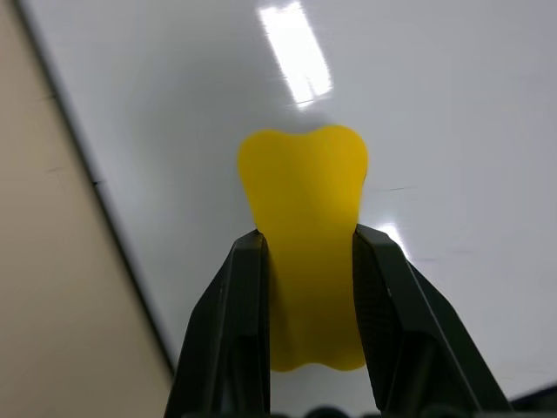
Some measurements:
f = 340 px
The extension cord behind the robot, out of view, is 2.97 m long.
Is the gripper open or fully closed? It is partly open, with a finger on either side of the yellow object.
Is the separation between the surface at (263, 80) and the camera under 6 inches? yes
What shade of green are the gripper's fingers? The gripper's fingers aren't green; they are black.
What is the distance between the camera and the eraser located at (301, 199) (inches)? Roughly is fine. It's roughly 3 inches from the lens.
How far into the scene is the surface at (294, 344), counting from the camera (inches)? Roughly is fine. Approximately 4 inches.
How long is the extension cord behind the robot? The extension cord is 2.97 m long.
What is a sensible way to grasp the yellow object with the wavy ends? Grasp it across its narrower middle with gentle, even pressure on both sides.
